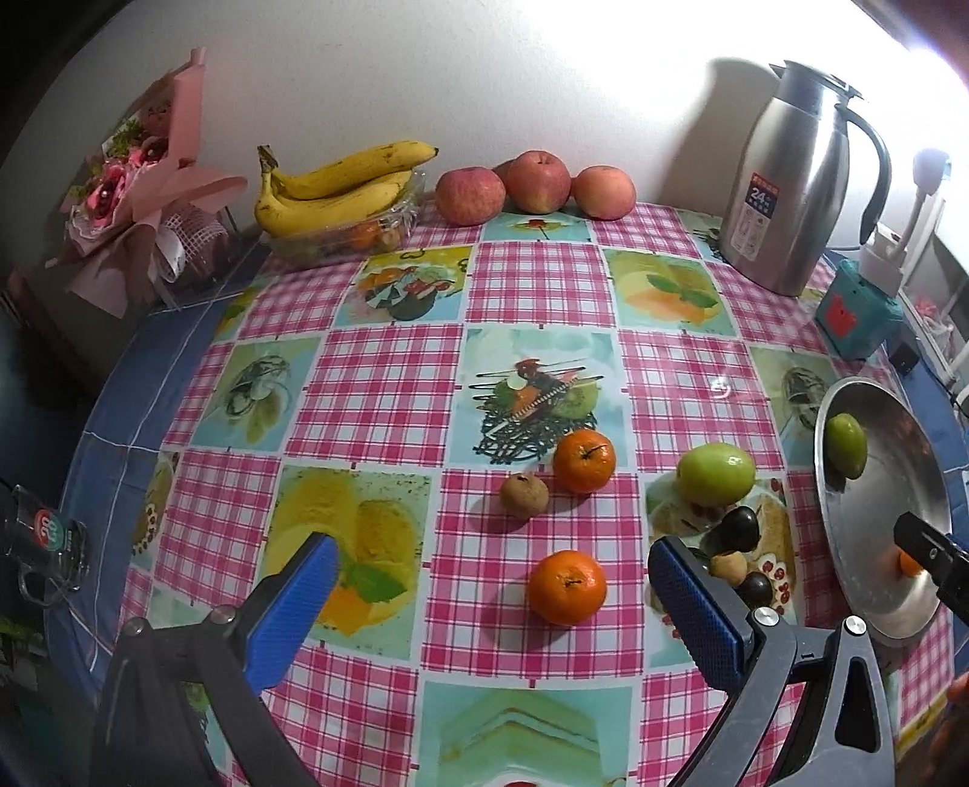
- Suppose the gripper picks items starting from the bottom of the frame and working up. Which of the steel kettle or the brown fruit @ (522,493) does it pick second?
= the steel kettle
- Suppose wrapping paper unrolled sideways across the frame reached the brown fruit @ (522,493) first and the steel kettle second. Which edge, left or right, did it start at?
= left
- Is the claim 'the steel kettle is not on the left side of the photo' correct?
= yes
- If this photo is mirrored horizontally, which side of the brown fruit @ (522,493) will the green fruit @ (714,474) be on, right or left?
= left
